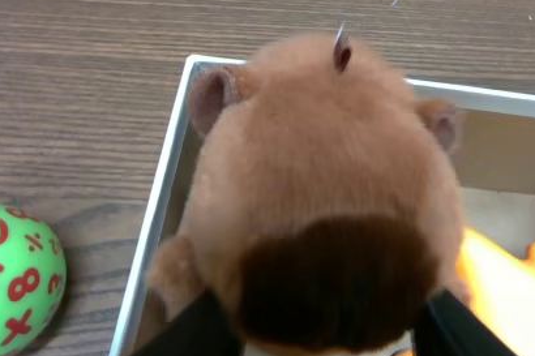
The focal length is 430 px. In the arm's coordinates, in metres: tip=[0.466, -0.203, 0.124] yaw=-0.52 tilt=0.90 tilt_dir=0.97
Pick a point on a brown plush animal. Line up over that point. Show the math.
Brown plush animal: pixel (317, 237)
Where the gripper would land: (327, 290)
Offset right in the image ≈ -0.005 m
Offset up in the image ≈ 0.005 m
Image right, in the arm's axes = (cos(yaw), sin(yaw)) = (cos(-0.52), sin(-0.52)) = (0.868, -0.497)
Image up, in the arm's axes = (-sin(yaw), cos(yaw)) = (0.497, 0.868)
Move = offset right × image right + offset up × image up = -0.005 × (0.868, -0.497) + 0.005 × (0.497, 0.868) = (-0.002, 0.007) m
Target = tip + move = (0.466, -0.203) + (-0.002, 0.007) = (0.464, -0.196) m
Length of the move = √((-0.002)² + 0.007²) = 0.007 m
Lined up to begin with (within 0.02 m)? 0.007 < 0.02, so yes
